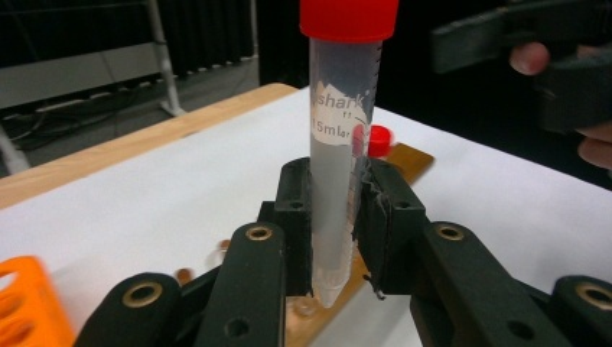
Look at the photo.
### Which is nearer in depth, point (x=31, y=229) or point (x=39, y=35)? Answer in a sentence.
Point (x=31, y=229) sits closer.

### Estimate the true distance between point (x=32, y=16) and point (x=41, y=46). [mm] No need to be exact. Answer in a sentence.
I'd say 130 mm.

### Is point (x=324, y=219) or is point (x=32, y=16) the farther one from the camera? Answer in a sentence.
That's point (x=32, y=16).

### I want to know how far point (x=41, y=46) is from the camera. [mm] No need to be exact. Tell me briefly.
Somewhere near 1491 mm.

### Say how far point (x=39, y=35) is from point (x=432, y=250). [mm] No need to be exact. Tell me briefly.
About 2017 mm, straight-line.

